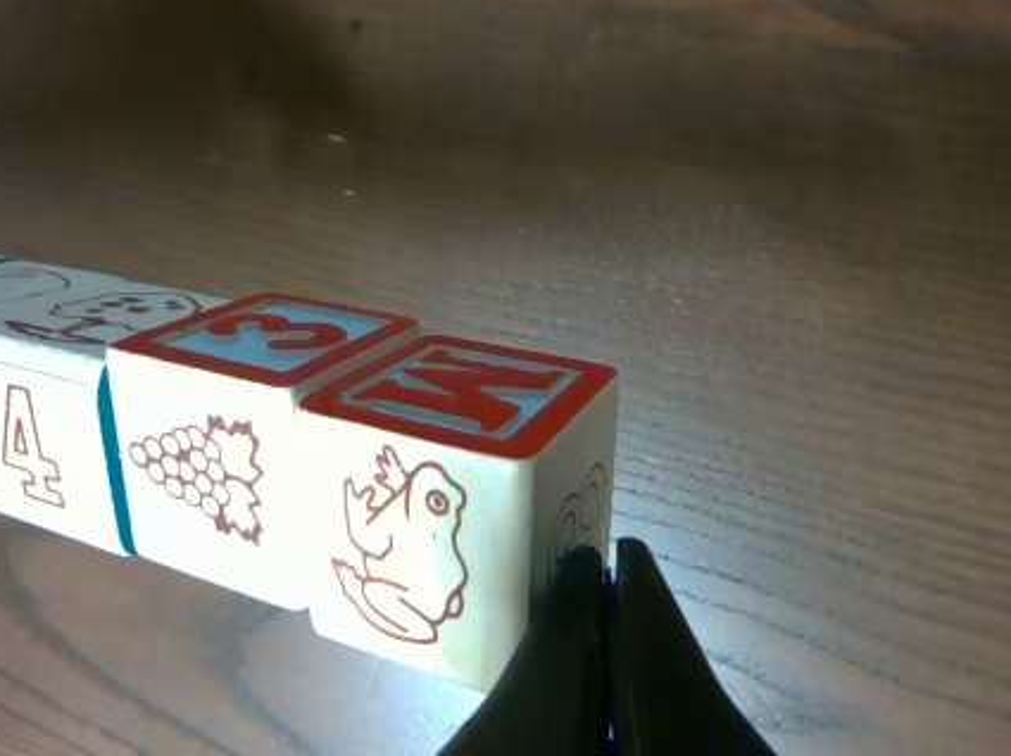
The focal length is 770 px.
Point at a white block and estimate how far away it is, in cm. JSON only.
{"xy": [460, 433], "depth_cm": 8.2}
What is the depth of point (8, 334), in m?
0.096
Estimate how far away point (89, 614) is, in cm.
26.1
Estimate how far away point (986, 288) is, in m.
0.201
